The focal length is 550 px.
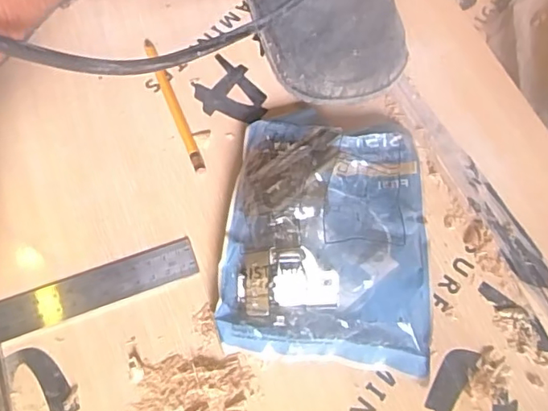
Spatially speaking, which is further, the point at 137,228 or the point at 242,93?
the point at 242,93

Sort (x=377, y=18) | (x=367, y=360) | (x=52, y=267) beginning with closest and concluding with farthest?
(x=367, y=360)
(x=52, y=267)
(x=377, y=18)

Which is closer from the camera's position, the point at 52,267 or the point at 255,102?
the point at 52,267

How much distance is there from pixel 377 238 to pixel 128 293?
0.526ft

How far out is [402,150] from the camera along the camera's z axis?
35.9 centimetres

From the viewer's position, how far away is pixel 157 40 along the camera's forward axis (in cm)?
44.1

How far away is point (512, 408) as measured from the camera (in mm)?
318

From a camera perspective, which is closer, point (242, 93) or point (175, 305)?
point (175, 305)

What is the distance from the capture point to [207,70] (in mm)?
422

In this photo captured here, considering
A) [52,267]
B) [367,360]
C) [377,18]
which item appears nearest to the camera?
[367,360]

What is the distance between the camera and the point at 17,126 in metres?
0.40

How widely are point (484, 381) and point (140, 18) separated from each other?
36.7cm

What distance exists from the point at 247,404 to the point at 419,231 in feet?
0.47

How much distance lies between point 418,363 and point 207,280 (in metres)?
0.14

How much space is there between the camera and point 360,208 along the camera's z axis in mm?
349

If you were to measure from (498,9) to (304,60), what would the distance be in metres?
0.21

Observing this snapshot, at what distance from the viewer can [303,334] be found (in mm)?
317

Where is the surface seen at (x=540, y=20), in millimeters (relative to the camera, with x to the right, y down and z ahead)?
(226, -157, 457)

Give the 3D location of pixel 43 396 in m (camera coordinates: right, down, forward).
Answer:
(-0.134, 0.111, 0.322)

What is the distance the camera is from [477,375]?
32.1cm

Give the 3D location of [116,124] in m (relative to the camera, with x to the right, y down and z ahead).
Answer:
(-0.115, -0.059, 0.400)

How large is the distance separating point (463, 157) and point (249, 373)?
21.2 cm

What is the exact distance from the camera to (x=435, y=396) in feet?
1.05
